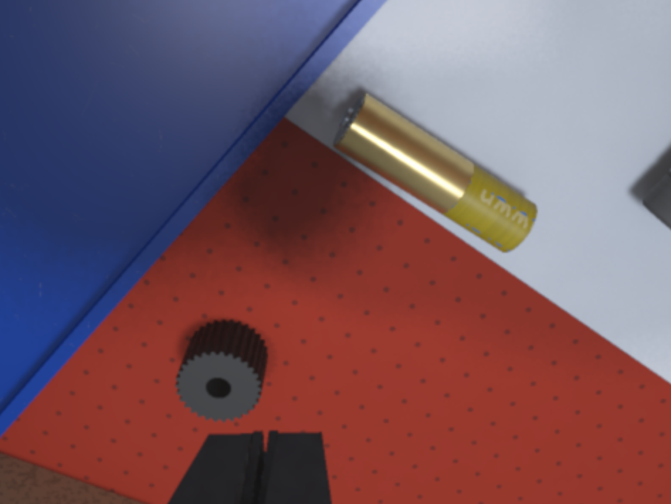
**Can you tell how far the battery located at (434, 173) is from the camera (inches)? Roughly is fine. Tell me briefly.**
The z-distance from the camera to the battery located at (434, 173) is 6 inches.

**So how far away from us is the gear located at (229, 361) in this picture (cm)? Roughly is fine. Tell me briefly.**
The gear located at (229, 361) lies at roughly 18 centimeters from the camera.

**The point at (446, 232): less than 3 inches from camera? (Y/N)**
N

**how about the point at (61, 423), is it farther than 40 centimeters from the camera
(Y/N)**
N

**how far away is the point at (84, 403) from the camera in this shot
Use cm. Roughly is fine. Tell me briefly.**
Looking through the camera, the point at (84, 403) is about 20 centimeters away.

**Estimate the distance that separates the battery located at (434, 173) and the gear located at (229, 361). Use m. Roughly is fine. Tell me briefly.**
Straight-line distance, the battery located at (434, 173) to the gear located at (229, 361): 0.07 meters.

